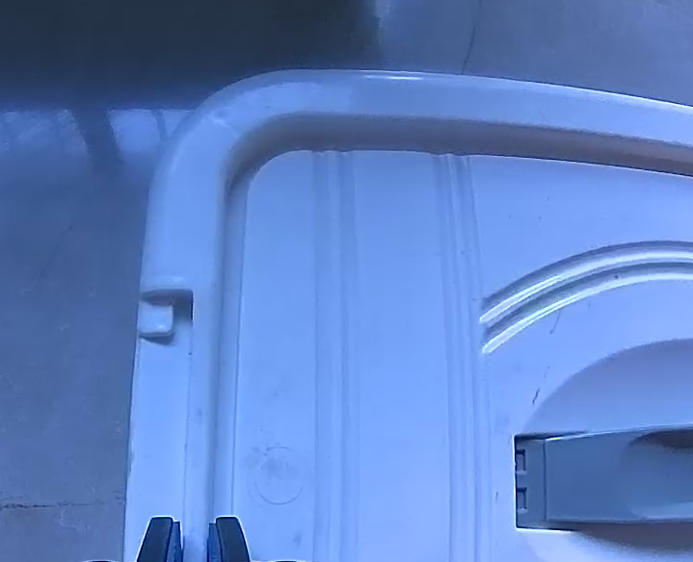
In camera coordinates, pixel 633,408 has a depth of 18.8 cm.
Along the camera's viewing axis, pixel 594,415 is 18.5 cm out.
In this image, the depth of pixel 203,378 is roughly 16.5 cm.
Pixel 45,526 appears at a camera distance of 19.0 cm.
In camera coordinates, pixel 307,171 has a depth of 19.4 cm.
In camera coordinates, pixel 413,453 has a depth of 17.3 cm.
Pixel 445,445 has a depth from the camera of 17.5 cm.
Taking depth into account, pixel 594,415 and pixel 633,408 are 1.3 cm apart.
